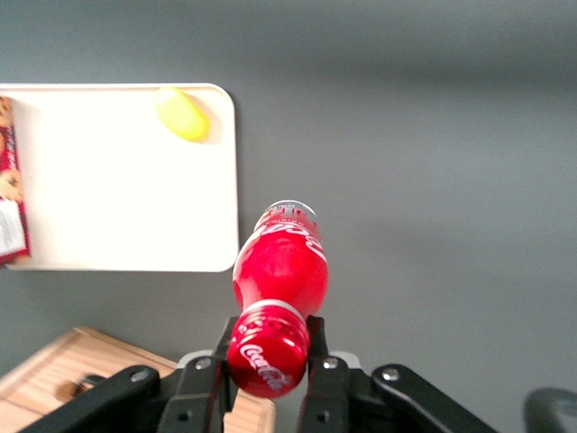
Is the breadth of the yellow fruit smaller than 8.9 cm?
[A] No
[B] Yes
B

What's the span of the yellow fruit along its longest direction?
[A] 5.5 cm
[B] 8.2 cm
B

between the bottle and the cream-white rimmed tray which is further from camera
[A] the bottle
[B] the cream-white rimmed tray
B

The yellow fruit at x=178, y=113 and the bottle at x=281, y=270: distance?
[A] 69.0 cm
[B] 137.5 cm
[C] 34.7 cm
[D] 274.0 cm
C

